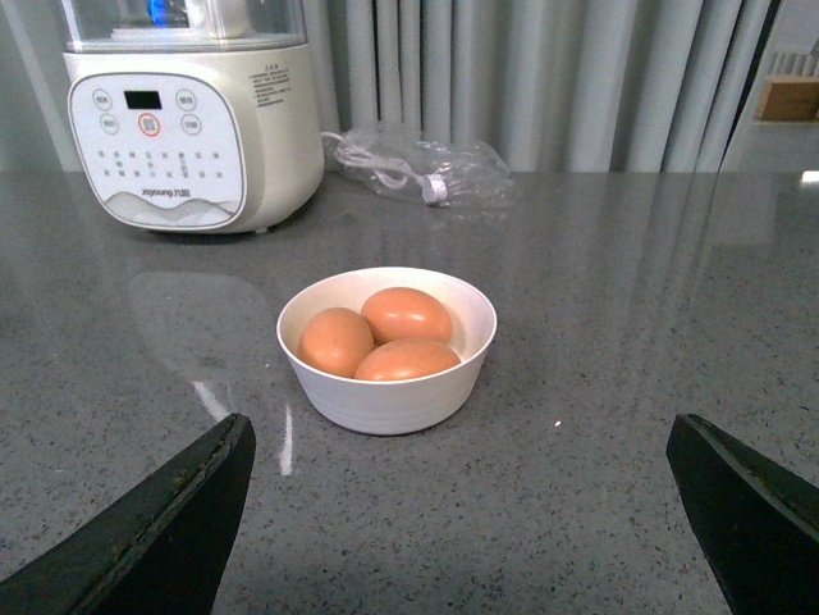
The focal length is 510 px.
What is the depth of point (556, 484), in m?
0.23
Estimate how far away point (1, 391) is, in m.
0.30
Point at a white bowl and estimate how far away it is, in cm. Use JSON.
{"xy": [384, 397], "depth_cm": 23.3}
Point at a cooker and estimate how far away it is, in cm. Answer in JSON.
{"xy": [192, 128], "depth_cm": 41.2}
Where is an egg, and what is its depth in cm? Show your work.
Pixel: (408, 315)
Edges: (362, 316), (451, 314)
Apparent size = √((451 − 362)² + (316 − 314)²) = 89 px
True size ≈ 5.2 cm
Depth = focal length × true size / apparent size = 510 × 5.2 / 89 = 29.8 cm
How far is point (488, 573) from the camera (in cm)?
19.8
